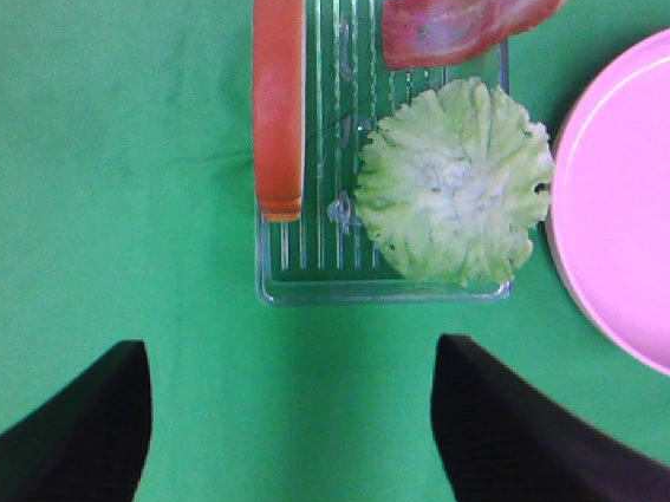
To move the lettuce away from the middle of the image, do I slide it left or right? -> Right
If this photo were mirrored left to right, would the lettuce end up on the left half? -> Yes
